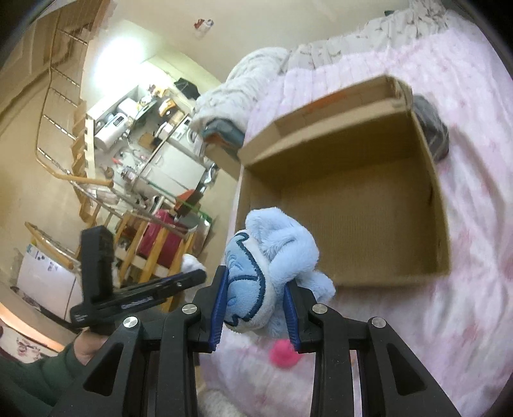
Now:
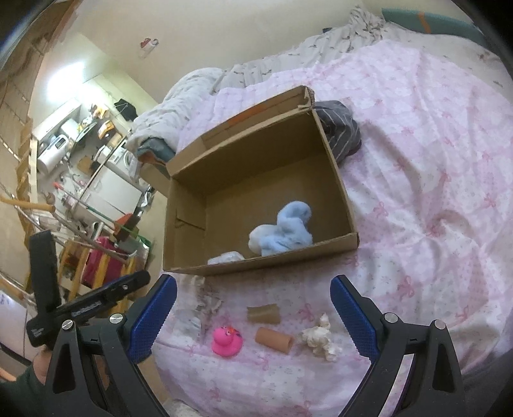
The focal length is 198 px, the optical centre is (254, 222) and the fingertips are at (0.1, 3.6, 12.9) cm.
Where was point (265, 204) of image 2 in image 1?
[347, 207]
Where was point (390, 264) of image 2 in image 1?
[465, 302]
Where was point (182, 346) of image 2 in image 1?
[238, 346]
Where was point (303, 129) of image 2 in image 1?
[397, 130]
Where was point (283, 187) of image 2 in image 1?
[368, 191]
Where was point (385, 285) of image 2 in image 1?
[454, 325]
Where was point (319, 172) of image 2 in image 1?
[408, 181]
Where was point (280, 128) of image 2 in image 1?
[371, 126]
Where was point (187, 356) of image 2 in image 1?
[241, 357]
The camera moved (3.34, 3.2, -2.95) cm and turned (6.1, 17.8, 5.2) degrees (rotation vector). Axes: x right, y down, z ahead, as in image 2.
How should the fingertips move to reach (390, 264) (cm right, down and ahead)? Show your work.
Match in image 1: (465, 302)
Lens distortion: too large to triangulate
Depth ≈ 18.4 cm
Right of the camera ≈ 15.5 cm
Down from the camera ≈ 4.8 cm
Offset = (right, down, depth) - fingertips = (15.5, 4.8, 18.4) - (0.1, 3.6, 12.9) = (15.4, 1.2, 5.5) cm
Would closing now pinch that exact spot? no
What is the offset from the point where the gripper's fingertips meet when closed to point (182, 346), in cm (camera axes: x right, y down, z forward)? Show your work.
Match in image 1: (238, 346)
Lens distortion: too large to triangulate
Depth ≈ 27.6 cm
Right of the camera ≈ -12.5 cm
Down from the camera ≈ 21.5 cm
Offset = (right, down, depth) - fingertips = (-12.5, 21.5, 27.6) - (0.1, 3.6, 12.9) = (-12.6, 17.9, 14.7) cm
Would closing now pinch that exact spot? no
